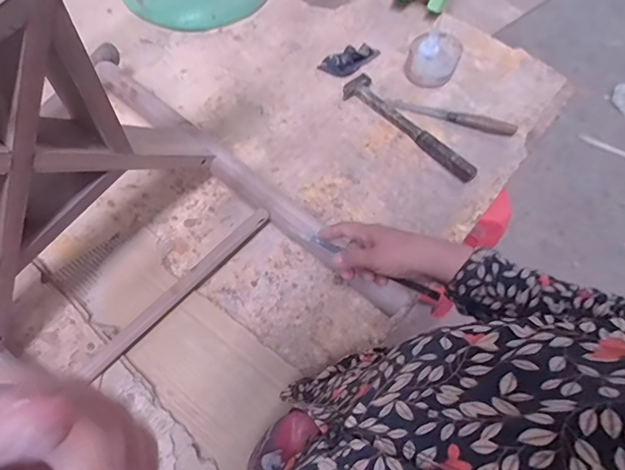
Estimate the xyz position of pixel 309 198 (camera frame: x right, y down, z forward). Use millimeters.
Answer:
(-9, -56, 719)

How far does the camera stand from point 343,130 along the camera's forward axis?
31.83 inches

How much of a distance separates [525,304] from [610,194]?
5.890 feet

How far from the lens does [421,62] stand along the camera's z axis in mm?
846

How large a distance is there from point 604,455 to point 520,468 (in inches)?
1.20

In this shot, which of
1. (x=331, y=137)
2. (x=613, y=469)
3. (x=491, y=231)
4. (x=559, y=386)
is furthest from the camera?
(x=491, y=231)

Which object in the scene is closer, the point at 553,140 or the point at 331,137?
the point at 331,137

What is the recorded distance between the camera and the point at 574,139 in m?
2.11

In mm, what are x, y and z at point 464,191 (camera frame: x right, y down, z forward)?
(236, -66, 763)

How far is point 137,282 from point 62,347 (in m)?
0.13

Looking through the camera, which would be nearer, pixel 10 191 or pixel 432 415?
pixel 432 415

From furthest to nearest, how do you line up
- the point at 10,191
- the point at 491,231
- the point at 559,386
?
the point at 491,231, the point at 10,191, the point at 559,386

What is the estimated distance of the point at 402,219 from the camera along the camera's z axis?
726mm

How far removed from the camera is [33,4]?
303 mm

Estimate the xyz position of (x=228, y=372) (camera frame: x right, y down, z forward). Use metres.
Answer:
(-0.109, 0.177, 0.562)

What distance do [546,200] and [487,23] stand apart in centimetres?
86.9

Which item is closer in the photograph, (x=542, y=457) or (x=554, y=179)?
(x=542, y=457)

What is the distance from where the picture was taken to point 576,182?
1.97 meters

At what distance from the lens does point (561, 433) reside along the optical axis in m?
0.20

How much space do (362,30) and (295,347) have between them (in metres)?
0.68

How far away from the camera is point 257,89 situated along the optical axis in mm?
837

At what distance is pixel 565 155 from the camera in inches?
79.98

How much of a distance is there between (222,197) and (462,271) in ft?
1.26
